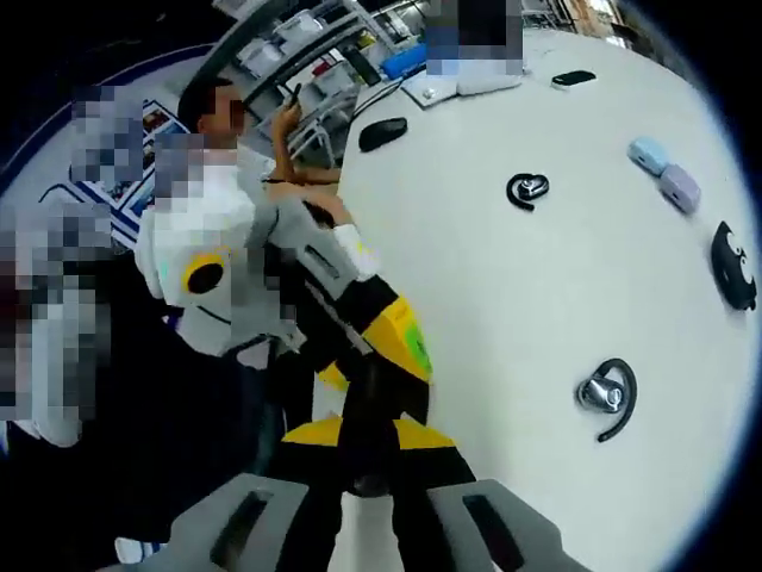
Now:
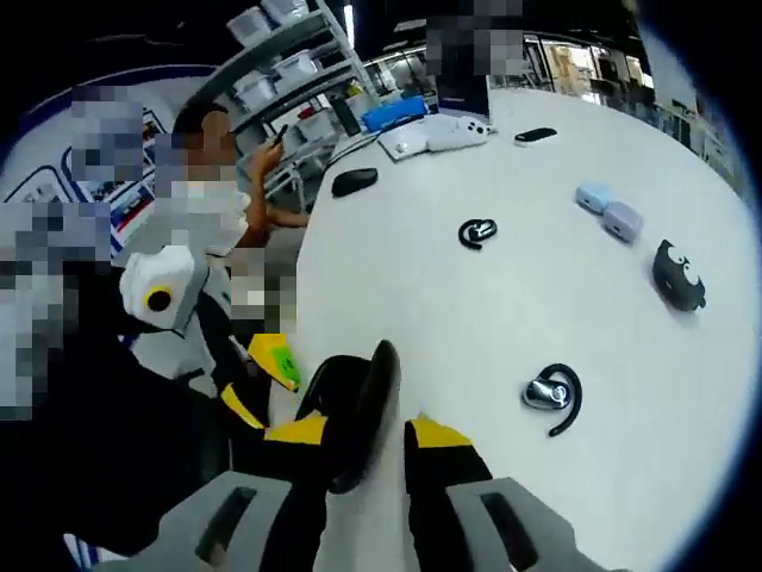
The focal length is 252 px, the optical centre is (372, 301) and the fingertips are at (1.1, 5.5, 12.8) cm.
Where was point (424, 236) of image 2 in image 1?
[465, 194]
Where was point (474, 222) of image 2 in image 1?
[523, 177]
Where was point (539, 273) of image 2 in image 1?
[596, 244]
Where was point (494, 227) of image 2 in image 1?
[546, 184]
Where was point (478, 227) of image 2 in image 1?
[528, 183]
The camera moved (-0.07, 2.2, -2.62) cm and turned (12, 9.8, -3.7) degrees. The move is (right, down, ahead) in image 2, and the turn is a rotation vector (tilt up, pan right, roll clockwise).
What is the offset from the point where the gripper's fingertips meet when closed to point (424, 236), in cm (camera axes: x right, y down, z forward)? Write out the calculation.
Match in image 1: (465, 194)
Lens distortion: too large to triangulate
Estimated depth ~ 27.7 cm
Right of the camera ~ 6.0 cm
Down from the camera ~ -7.4 cm
Offset = (right, down, depth) - fingertips = (6.0, -7.4, 27.7) - (1.1, 5.5, 12.8) = (4.9, -12.9, 14.9) cm
Between the fingers? no
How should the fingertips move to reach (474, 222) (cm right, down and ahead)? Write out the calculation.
Match in image 1: (523, 177)
Lens distortion: too large to triangulate
Estimated depth ~ 25.1 cm
Right of the camera ~ 11.2 cm
Down from the camera ~ -8.7 cm
Offset = (right, down, depth) - fingertips = (11.2, -8.7, 25.1) - (1.1, 5.5, 12.8) = (10.1, -14.2, 12.3) cm
Between the fingers? no
